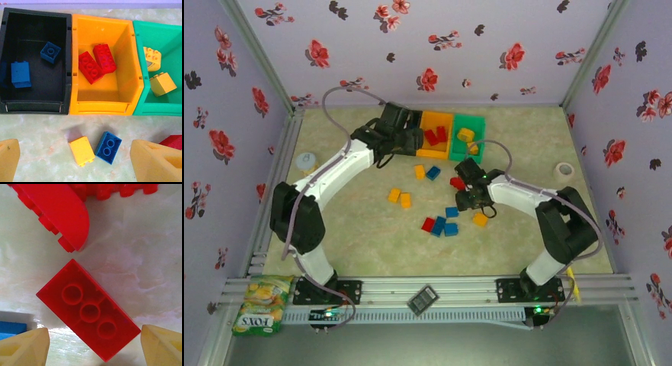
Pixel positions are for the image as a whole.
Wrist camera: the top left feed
Query: gap between jaw tips and the green bin at (179, 42) in centimeters? Format: JSON
Result: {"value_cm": 34.0}
Query: gap between jaw tips and the black bin at (1, 57) in centimeters? Format: JSON
Result: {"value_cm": 19.7}
Query: gap between jaw tips and the blue lego at (108, 147) in centimeters? Format: JSON
Result: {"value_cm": 20.0}
